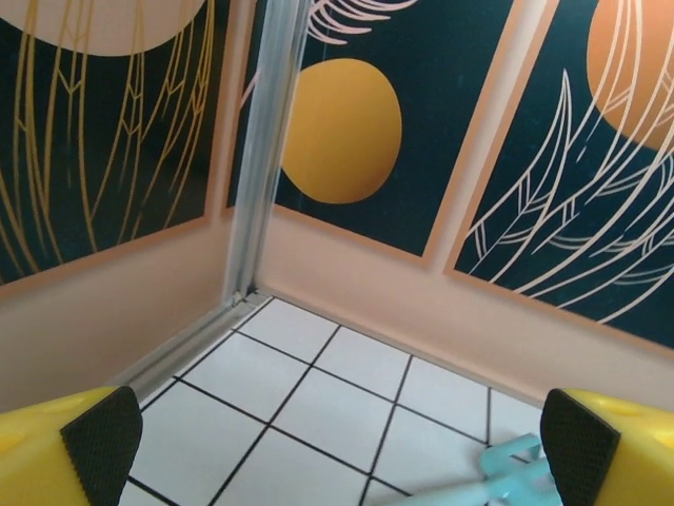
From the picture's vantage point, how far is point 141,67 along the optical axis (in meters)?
0.342

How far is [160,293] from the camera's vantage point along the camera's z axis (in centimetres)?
45.9

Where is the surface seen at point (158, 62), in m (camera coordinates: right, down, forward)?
(-0.152, -0.166, 0.356)

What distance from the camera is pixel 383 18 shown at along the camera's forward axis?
468 millimetres

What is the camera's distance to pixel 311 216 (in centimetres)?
57.4

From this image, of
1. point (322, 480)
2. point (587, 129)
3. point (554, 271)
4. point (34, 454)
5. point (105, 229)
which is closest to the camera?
point (34, 454)

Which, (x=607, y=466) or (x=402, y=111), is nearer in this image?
(x=607, y=466)

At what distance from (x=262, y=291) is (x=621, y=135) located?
1.560 feet

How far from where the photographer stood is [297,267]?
60.3 centimetres

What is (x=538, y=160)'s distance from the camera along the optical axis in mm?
455

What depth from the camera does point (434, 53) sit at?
0.461 meters

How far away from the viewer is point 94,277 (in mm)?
364

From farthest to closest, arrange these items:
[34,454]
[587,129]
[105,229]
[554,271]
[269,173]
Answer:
[269,173] > [554,271] > [587,129] > [105,229] > [34,454]

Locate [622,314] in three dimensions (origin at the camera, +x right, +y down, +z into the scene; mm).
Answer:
(328, 67, 470)

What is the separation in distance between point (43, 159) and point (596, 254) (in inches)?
20.88

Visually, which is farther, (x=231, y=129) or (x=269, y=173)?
(x=269, y=173)

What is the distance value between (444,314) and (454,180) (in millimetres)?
174

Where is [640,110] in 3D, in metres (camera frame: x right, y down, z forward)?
(0.304, -0.144, 0.409)

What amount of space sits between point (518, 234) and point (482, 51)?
0.678ft

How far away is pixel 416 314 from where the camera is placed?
560 mm

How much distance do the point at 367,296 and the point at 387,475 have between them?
0.256m

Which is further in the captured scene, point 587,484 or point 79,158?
point 79,158

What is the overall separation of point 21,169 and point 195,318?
0.290 metres
